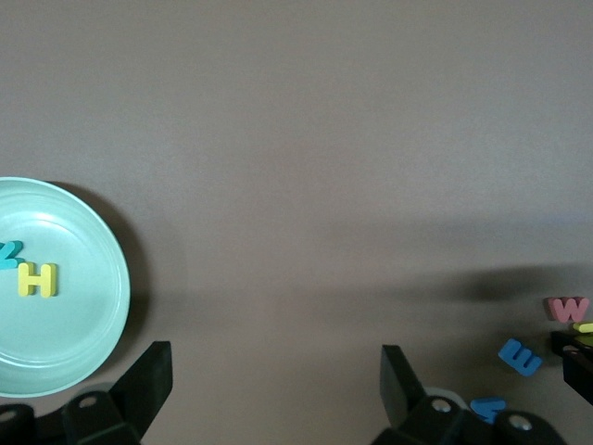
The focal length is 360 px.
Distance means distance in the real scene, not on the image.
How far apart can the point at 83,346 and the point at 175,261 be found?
0.384ft

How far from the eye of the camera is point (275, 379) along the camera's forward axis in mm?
355

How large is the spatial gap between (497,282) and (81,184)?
41.4cm

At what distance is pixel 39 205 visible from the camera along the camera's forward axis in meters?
0.330

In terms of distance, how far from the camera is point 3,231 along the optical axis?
33.3 centimetres

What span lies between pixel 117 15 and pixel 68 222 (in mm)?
197

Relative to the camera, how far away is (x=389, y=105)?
33.9cm

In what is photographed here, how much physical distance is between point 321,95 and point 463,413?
11.58 inches

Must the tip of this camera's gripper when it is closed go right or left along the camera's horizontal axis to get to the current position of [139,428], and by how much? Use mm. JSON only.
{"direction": "left", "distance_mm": 45}

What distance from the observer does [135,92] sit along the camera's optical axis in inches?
13.07

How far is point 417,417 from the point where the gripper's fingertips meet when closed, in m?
0.078

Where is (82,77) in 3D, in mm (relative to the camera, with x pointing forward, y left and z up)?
(330, 201, 138)

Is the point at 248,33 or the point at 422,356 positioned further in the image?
the point at 422,356

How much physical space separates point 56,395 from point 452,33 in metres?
0.518

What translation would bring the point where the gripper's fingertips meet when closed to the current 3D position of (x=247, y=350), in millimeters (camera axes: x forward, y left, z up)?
(188, 40, -60)

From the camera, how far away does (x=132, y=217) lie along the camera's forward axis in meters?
0.339

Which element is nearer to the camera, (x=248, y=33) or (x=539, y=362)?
(x=248, y=33)

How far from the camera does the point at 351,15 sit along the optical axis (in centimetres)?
33.2

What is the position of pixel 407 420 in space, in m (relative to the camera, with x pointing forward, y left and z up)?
(0.099, -0.030, -0.054)

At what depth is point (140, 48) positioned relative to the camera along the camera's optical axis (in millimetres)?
329

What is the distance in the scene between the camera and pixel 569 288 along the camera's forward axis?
0.356m

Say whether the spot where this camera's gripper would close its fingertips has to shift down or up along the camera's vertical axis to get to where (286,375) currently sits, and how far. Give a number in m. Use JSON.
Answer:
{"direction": "down", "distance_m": 0.086}

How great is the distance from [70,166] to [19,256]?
9.7 centimetres

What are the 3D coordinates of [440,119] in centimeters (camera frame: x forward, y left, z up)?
(34.1, -13.5, 10.2)
